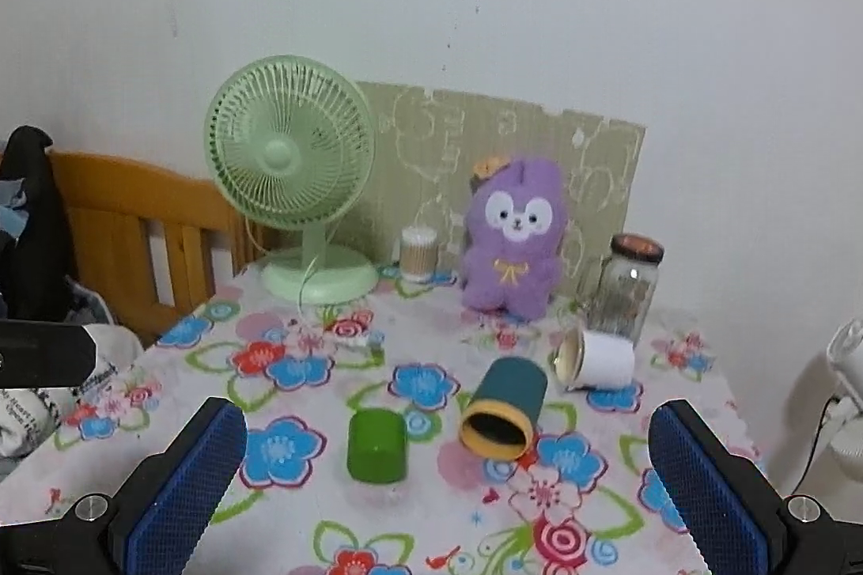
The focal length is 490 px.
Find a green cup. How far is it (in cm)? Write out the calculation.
Pixel: (376, 444)
Endpoints: (348, 445), (408, 447)
Span in pixels = √((408 − 348)² + (447 − 445)²) = 60 px
True span ≈ 4.8 cm
Depth = focal length × true span / span in pixels = 490 × 4.8 / 60 = 39.2 cm
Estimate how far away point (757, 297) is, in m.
0.704
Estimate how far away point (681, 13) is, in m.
0.570
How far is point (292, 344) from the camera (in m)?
0.555
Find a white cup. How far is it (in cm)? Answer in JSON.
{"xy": [597, 358], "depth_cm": 50.2}
